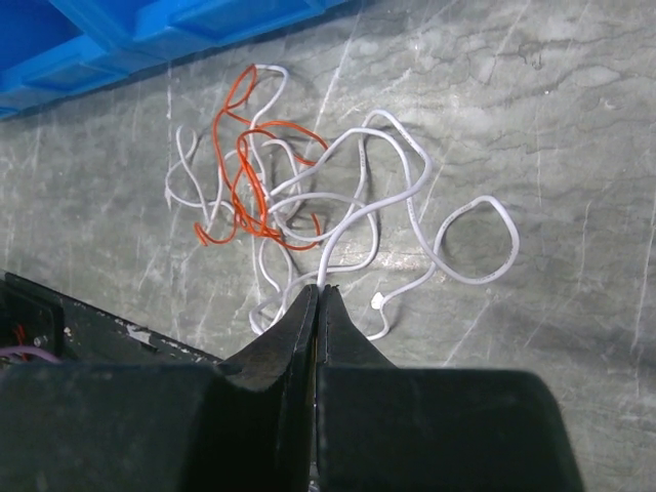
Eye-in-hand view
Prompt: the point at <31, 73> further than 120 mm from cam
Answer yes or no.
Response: yes

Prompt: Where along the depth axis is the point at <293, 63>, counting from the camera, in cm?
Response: 23.0 cm

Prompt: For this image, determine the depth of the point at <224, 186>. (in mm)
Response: 268 mm

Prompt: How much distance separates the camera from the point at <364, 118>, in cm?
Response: 21.3 cm

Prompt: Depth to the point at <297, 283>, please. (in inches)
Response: 9.8 in

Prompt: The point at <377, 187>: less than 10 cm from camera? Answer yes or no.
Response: no

